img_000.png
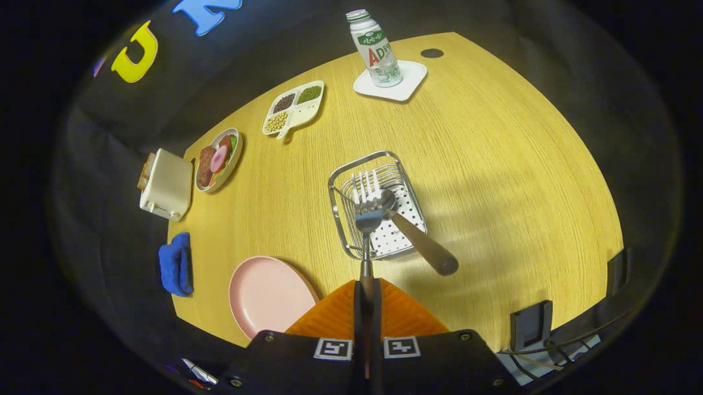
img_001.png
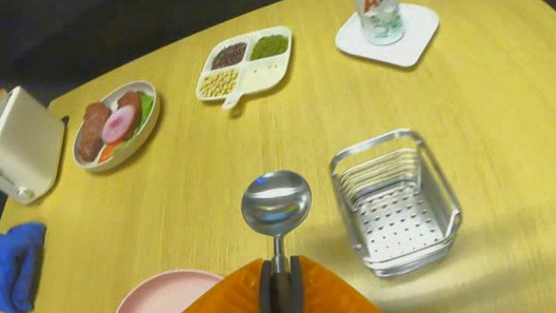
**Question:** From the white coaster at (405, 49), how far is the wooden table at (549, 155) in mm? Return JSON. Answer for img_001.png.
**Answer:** {"answer_mm": 242}

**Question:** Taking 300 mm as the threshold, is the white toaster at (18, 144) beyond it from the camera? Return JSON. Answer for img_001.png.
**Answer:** {"answer": true}

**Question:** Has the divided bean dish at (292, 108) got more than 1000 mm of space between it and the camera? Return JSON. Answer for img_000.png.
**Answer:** {"answer": false}

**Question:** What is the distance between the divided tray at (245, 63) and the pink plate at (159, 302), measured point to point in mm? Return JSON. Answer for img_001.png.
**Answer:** {"answer_mm": 397}

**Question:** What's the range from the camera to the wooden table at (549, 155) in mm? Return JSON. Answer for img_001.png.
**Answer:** {"answer_mm": 245}

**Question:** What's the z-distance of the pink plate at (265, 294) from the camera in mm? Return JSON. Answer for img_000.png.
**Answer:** {"answer_mm": 279}

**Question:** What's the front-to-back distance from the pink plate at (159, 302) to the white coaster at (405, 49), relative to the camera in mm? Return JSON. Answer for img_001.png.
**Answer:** {"answer_mm": 97}

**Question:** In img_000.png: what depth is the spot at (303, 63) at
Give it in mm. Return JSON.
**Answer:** {"answer_mm": 511}

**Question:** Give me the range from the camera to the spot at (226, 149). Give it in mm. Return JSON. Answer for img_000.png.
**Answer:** {"answer_mm": 459}

